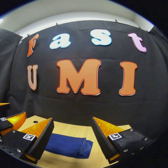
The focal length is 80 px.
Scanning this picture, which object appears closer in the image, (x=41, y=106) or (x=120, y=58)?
(x=120, y=58)

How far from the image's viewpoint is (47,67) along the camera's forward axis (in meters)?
0.56

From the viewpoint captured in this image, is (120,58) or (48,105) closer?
(120,58)

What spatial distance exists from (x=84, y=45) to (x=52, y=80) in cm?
41.7

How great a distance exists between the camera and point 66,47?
1.764 ft

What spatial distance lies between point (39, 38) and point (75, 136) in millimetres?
1096

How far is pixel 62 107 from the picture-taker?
58.2 centimetres

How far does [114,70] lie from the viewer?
1.726ft

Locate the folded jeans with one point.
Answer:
(69, 146)

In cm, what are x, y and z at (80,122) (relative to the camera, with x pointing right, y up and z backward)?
(-2.2, -39.0, -59.5)

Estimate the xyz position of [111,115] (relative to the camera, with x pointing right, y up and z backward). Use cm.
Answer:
(25.4, -30.7, -56.6)

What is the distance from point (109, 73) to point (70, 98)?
1.186 feet

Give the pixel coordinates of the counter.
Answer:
(92, 156)

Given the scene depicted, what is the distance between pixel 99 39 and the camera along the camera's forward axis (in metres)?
0.52

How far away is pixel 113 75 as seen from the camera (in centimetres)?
52.9

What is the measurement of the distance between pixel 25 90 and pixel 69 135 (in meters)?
0.67

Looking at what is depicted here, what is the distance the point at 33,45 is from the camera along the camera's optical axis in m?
0.56

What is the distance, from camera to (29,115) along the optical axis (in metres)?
0.60
